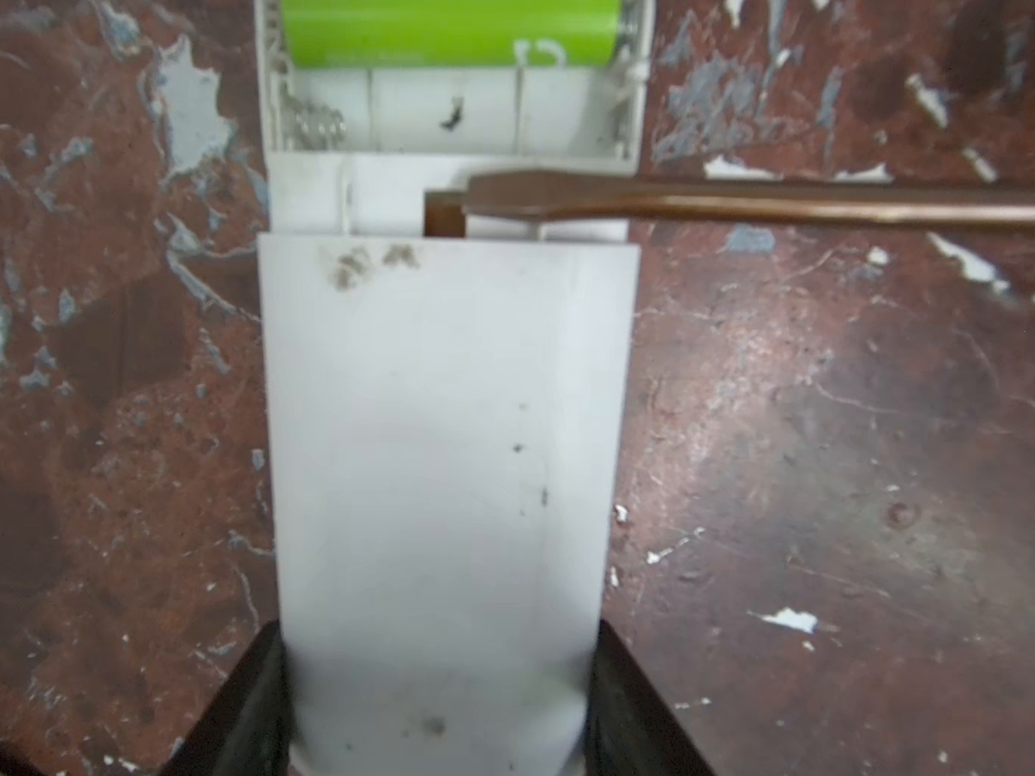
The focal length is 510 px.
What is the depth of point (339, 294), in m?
0.070
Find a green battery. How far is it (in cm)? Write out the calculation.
Location: (464, 19)
Endpoints: (282, 20), (620, 17)
Span in pixels = sqrt((620 - 282)^2 + (20 - 17)^2) = 338 px
Physical span: about 4.4 cm
Distance = focal length * physical span / span in pixels = 510 * 4.4 / 338 = 6.6 cm
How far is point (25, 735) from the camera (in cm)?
13.3
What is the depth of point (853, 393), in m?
0.098
